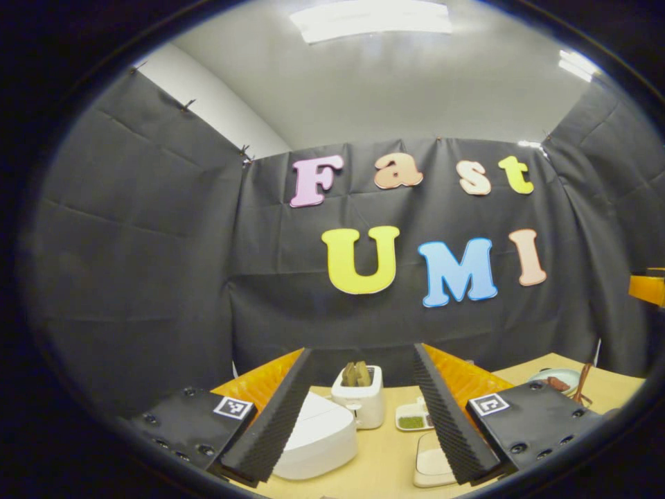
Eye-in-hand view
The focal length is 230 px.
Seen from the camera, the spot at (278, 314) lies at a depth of 83.2 centimeters.
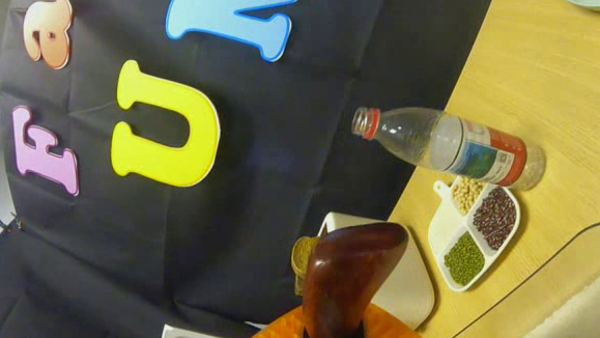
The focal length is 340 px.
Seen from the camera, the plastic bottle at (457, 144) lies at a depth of 30.5 centimeters.
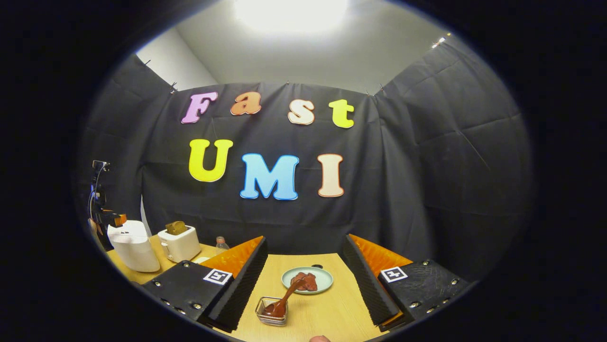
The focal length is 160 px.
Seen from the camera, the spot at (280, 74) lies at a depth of 204.0 centimeters.
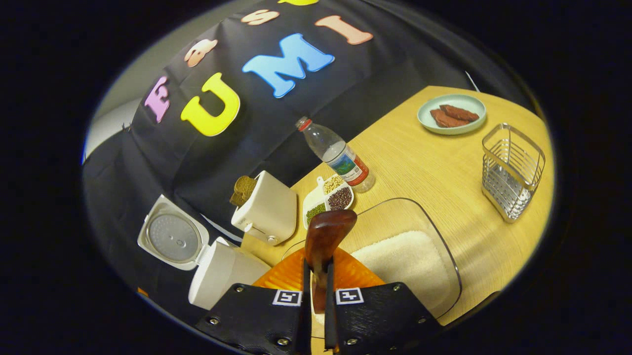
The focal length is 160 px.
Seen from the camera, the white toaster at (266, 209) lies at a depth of 39.5 centimeters.
